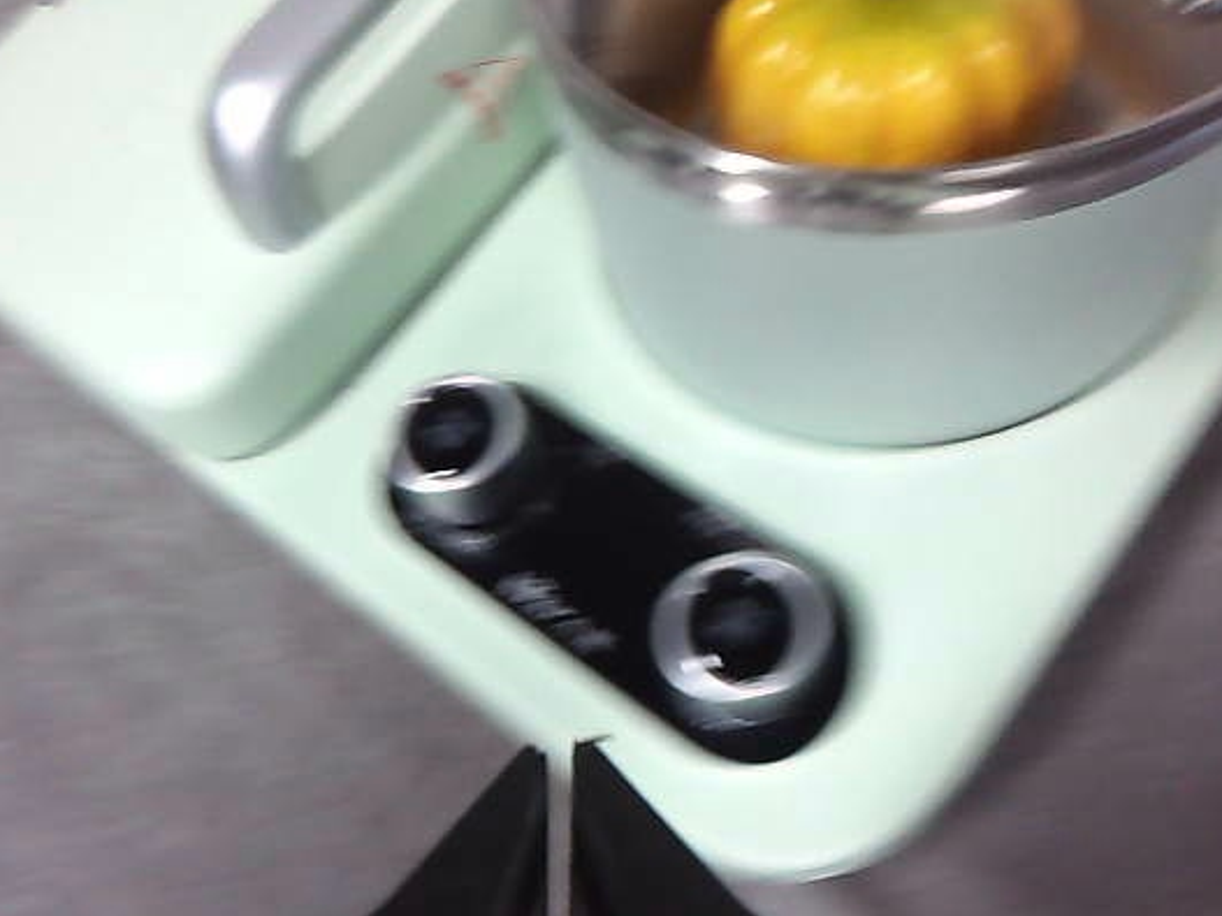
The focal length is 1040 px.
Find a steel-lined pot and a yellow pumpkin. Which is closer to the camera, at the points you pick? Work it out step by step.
Steel-lined pot: pixel (852, 307), depth ≈ 20.1 cm
Yellow pumpkin: pixel (838, 70), depth ≈ 23.3 cm
Depths: 20.1 < 23.3
Closer: steel-lined pot
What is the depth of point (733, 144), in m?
0.259
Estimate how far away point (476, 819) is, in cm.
10.1
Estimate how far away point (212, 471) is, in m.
0.291
